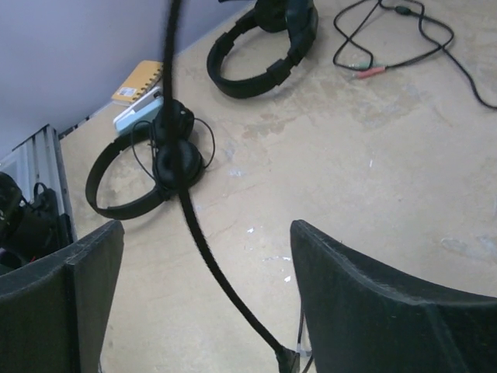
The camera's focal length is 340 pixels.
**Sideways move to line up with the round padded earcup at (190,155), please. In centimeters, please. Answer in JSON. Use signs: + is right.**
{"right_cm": -2.3}

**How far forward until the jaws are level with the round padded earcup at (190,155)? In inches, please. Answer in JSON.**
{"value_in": 9.0}

